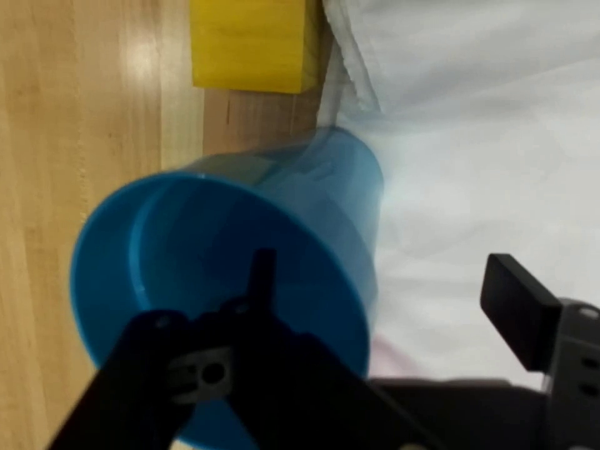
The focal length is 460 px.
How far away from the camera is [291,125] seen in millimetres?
252

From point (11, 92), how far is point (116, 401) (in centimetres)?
26.9

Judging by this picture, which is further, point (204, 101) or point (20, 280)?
point (20, 280)

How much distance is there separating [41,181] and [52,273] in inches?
2.64

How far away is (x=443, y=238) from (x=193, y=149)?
15.2cm

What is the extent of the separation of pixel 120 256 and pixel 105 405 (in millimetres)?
77

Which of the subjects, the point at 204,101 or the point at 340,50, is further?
the point at 204,101

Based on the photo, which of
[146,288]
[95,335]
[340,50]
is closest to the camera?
[95,335]

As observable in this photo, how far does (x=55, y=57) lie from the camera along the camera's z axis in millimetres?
267

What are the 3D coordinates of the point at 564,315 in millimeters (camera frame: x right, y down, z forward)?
(68, 23, 118)

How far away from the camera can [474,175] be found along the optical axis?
0.242 metres

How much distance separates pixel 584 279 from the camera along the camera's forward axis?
0.250 metres

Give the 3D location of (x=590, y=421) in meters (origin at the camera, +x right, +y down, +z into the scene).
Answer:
(0.047, 0.032, 0.074)

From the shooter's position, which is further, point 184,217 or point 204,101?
point 204,101

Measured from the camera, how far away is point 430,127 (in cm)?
23.8

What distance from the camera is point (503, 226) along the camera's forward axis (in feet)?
0.817

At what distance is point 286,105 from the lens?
249mm

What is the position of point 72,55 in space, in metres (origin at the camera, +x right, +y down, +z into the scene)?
(-0.131, -0.098, 0.265)

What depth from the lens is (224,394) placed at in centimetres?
11.7

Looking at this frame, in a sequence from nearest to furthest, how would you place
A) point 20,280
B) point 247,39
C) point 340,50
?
point 247,39 < point 340,50 < point 20,280

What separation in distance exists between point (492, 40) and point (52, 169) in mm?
264

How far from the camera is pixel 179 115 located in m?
0.263
